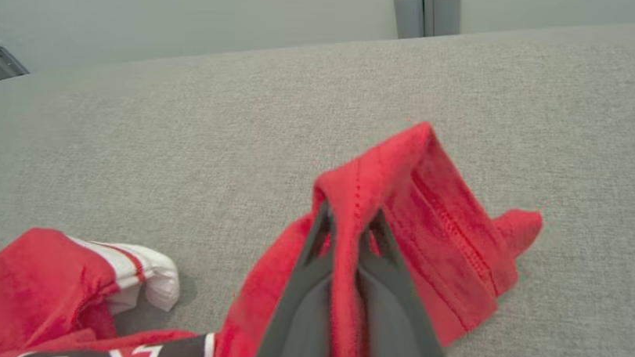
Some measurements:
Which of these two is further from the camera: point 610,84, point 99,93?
Of point 610,84 and point 99,93, the one with the larger depth is point 99,93.

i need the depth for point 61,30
In camera coordinates, point 61,30 has a depth of 85.2 centimetres.

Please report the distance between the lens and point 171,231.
From the lens, point 171,231 is about 25.8 centimetres away.

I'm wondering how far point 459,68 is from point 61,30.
The distance of point 61,30 from point 459,68 is about 90.3 centimetres.

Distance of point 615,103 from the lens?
Looking through the camera, point 615,103 is about 23.7 centimetres away.

